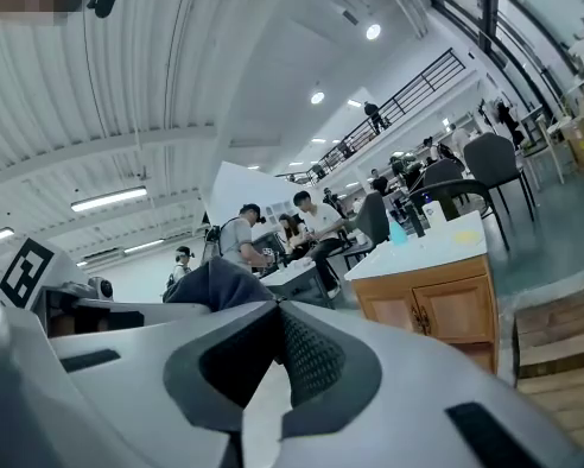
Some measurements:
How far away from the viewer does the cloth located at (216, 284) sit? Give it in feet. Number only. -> 0.4
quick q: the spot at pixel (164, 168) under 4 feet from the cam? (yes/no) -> no
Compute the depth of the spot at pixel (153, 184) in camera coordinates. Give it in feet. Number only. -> 8.7
